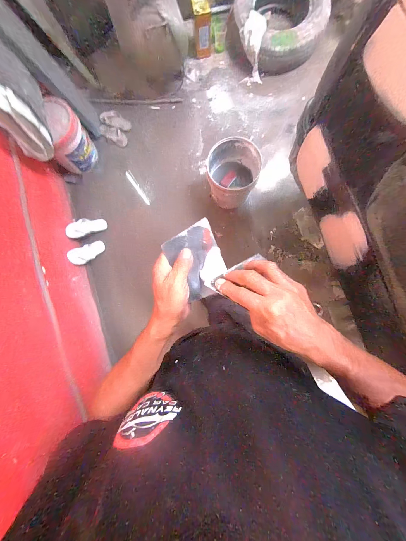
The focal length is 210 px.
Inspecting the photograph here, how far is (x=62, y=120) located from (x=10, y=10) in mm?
483

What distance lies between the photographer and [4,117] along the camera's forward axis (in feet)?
3.03

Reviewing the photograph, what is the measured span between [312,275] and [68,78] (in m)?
2.02

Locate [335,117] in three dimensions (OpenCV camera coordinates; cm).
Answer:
(38.7, -44.7, 61.8)

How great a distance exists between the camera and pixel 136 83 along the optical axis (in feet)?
4.78

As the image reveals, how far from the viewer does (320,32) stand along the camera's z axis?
52.65 inches

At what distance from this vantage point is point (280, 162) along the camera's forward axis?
57.67 inches

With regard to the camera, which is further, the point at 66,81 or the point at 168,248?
the point at 66,81

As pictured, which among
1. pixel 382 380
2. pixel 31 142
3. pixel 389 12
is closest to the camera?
pixel 382 380

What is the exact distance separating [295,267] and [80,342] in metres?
1.39

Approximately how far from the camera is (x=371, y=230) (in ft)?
2.01

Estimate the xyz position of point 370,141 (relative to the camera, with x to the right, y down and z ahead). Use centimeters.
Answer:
(42.1, -32.5, 53.1)

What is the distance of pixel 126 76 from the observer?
1433mm

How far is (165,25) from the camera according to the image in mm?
1168

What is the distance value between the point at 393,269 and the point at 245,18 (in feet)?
5.87

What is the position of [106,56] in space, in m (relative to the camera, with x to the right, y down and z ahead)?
(-0.626, -1.390, 1.372)

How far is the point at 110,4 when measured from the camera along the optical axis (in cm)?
114.8

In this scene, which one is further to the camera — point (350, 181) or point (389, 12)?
point (350, 181)

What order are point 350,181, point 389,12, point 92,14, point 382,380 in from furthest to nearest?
point 92,14
point 350,181
point 389,12
point 382,380

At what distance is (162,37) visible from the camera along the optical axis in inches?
48.39

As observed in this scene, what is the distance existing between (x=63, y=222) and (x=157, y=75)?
3.747 feet

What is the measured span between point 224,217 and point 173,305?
123.9 centimetres
